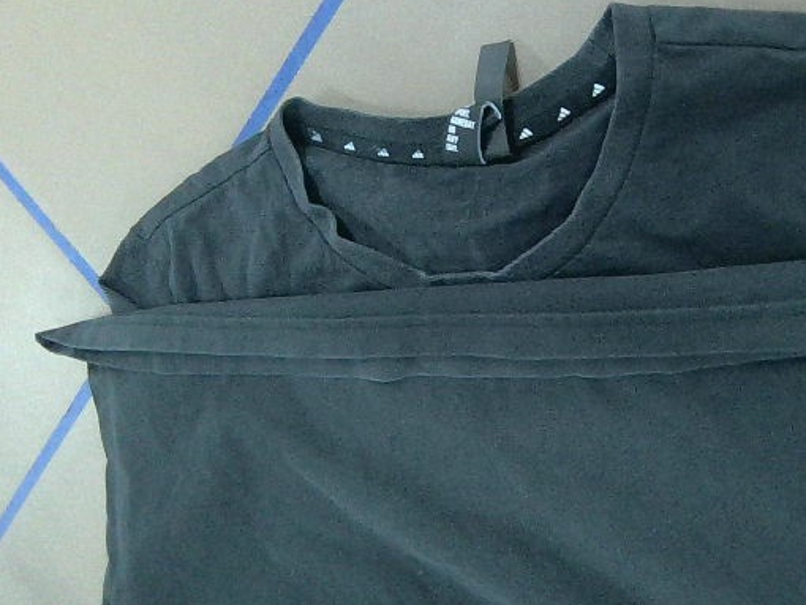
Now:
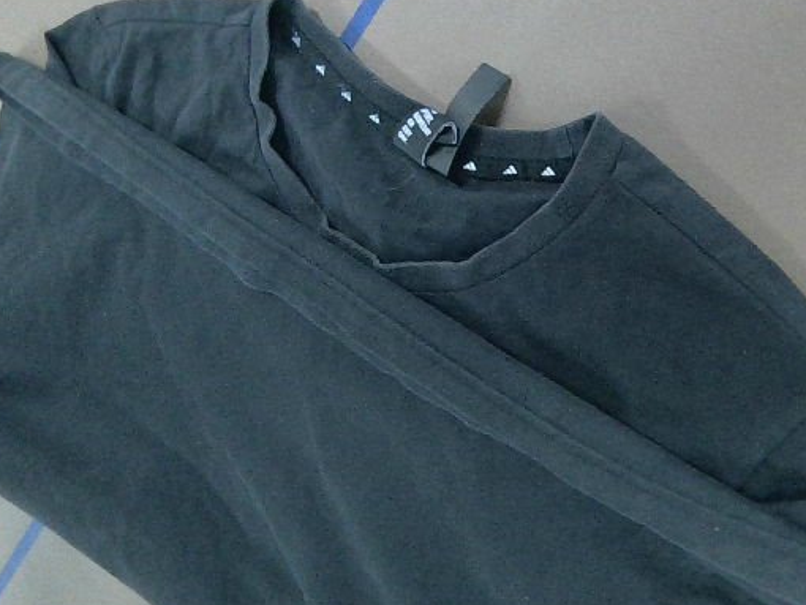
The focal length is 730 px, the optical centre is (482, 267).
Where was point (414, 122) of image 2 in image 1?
moved
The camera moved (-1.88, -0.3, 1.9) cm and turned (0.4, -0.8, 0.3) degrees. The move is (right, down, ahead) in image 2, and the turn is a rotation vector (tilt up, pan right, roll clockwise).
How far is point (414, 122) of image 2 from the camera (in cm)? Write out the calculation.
Match in image 1: it moved, so can't triangulate
Depth ≈ 35.0 cm
